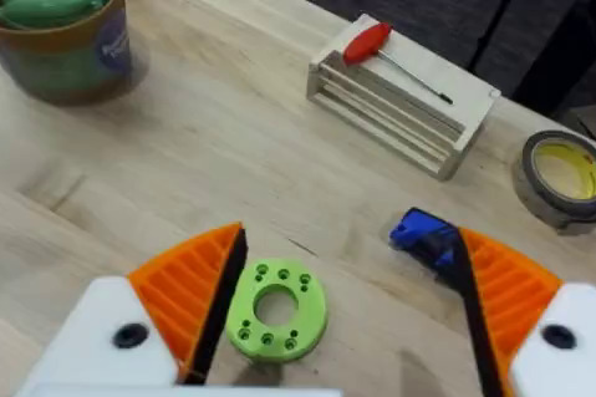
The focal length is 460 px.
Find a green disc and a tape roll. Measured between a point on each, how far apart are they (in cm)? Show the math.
Green disc: at (271, 344), depth ≈ 36.5 cm
Tape roll: at (565, 176), depth ≈ 52.1 cm
Gap in the image plane ≈ 34.8 cm
Depth gap = 52.1 − 36.5 = 15.6 cm
Distance = √(gap in the image plane² + depth gap²) = √(34.8² + 15.6²) = 38.1 cm
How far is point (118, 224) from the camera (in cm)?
41.4
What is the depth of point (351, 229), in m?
0.45
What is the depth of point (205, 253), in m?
0.18
